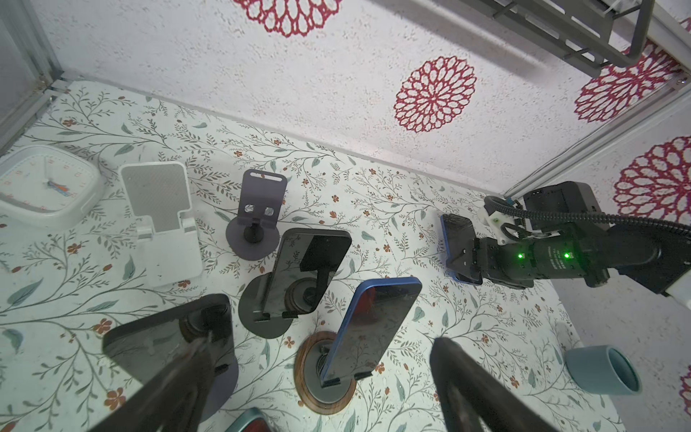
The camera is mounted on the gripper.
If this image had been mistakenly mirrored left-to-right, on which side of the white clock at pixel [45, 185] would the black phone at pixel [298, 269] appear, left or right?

left

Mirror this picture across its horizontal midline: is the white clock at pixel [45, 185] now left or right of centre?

left

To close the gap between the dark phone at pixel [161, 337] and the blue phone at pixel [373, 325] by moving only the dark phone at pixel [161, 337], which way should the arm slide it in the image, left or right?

right

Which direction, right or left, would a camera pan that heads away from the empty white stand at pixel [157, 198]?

right

